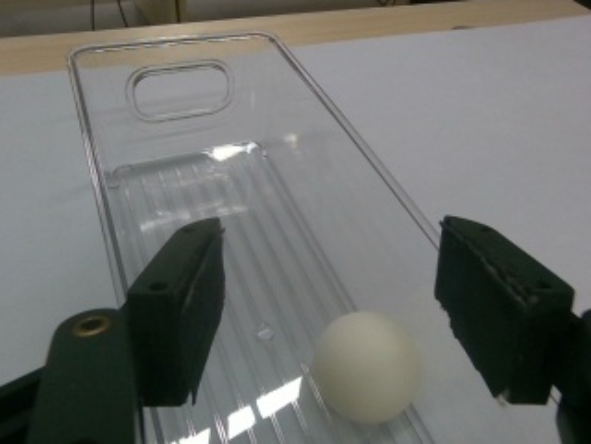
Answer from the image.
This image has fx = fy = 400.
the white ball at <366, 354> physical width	0.04 metres
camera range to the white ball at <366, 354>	0.14 metres
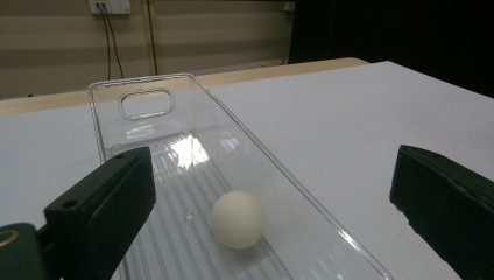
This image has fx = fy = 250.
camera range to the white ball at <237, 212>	0.17 metres
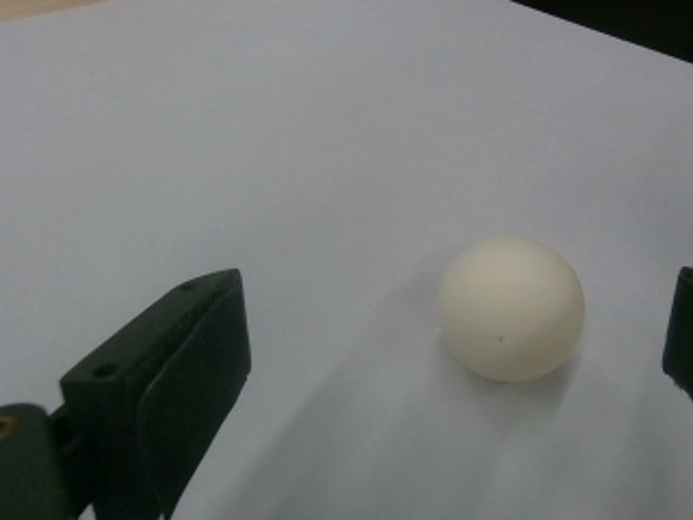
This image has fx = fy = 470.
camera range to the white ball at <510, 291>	0.12 metres
